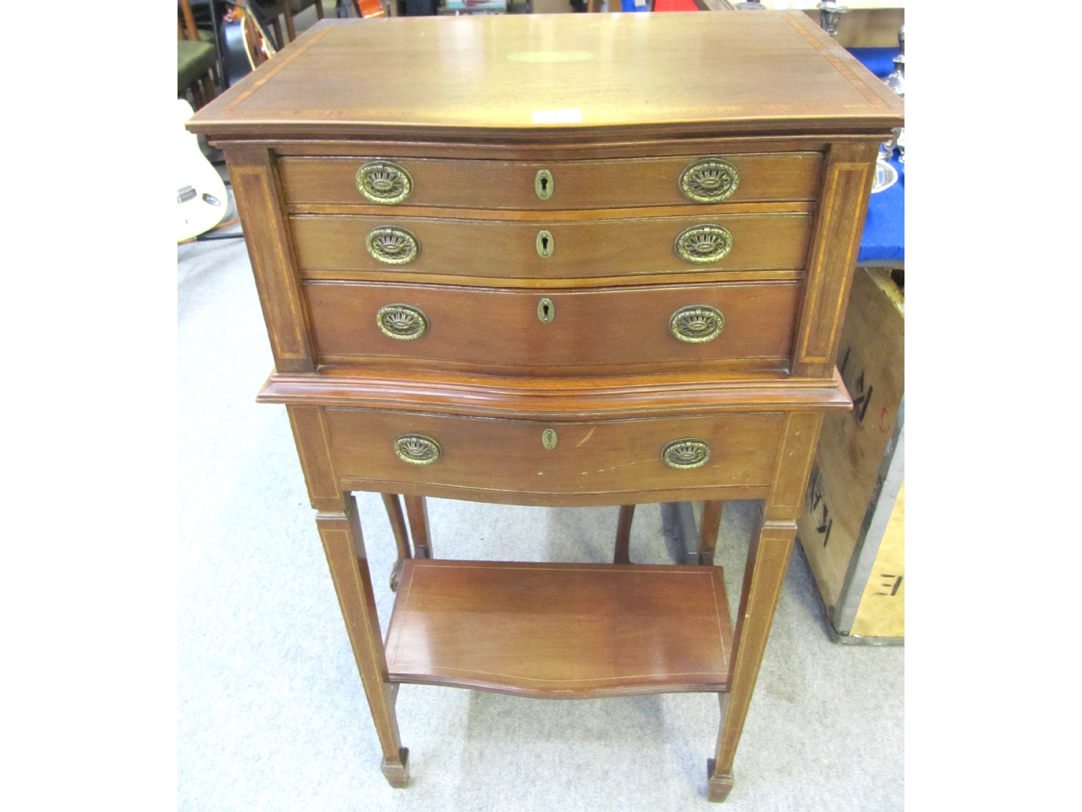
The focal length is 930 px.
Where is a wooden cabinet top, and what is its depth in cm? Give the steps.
Location: (556, 82)
Edges: (188, 126), (881, 82)
Apparent span = √((881 − 188)² + (126 − 82)²) = 694 px
Actual span ≈ 60.0 cm
Depth = focal length × actual span ÷ apparent span = 930 × 60.0 ÷ 694 = 80.4 cm
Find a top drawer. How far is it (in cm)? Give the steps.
Location: (551, 178)
Edges: (282, 183), (815, 178)
Apparent span = √((815 − 282)² + (183 − 178)²) = 533 px
Actual span ≈ 43.4 cm
Depth = focal length × actual span ÷ apparent span = 930 × 43.4 ÷ 533 = 75.7 cm
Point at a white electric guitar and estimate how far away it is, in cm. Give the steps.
Location: (196, 184)
Edges: (185, 101), (201, 233)
Apparent span = √((201 − 185)² + (233 − 101)²) = 133 px
Actual span ≈ 32.4 cm
Depth = focal length × actual span ÷ apparent span = 930 × 32.4 ÷ 133 = 226.6 cm
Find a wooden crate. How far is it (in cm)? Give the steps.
Location: (863, 476)
Edges: (852, 641), (875, 271)
Apparent span = √((875 − 852)² + (641 − 271)²) = 371 px
Actual span ≈ 50.2 cm
Depth = focal length × actual span ÷ apparent span = 930 × 50.2 ÷ 371 = 125.8 cm
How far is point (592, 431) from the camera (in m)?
0.86
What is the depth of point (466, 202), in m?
0.77
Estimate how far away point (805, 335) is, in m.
0.81
